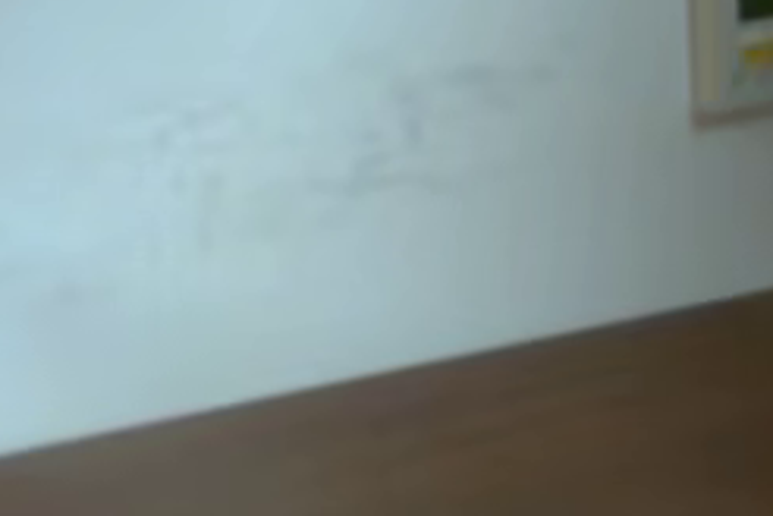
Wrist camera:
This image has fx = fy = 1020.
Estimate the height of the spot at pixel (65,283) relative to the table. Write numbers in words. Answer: Ten centimetres
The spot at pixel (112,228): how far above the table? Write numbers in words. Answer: Thirteen centimetres
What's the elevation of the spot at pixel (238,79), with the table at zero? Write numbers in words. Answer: Twenty-one centimetres
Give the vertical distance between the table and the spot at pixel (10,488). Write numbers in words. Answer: Zero centimetres
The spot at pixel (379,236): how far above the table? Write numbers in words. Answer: Nine centimetres
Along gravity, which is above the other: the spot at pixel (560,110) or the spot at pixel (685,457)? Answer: The spot at pixel (560,110)
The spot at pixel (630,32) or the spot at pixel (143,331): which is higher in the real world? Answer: The spot at pixel (630,32)
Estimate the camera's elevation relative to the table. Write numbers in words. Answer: Thirty-two centimetres
